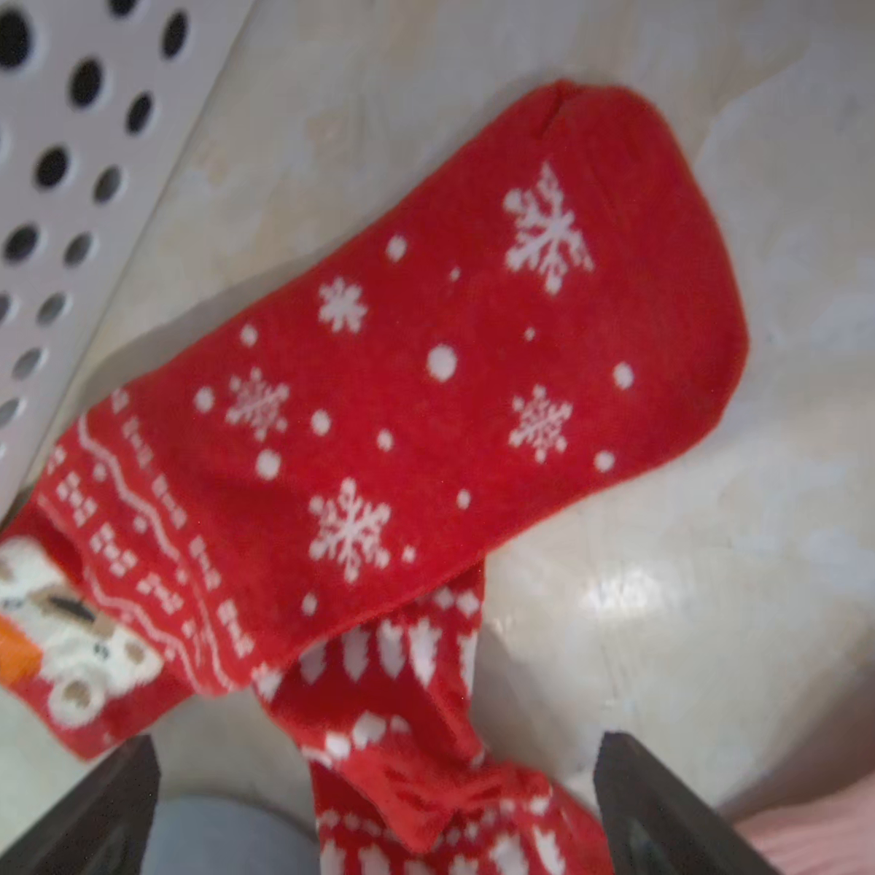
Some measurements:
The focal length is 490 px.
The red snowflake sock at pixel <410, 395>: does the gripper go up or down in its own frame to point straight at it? up
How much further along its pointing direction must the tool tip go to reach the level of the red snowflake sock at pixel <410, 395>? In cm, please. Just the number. 5.0
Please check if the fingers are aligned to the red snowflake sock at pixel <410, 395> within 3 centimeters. No
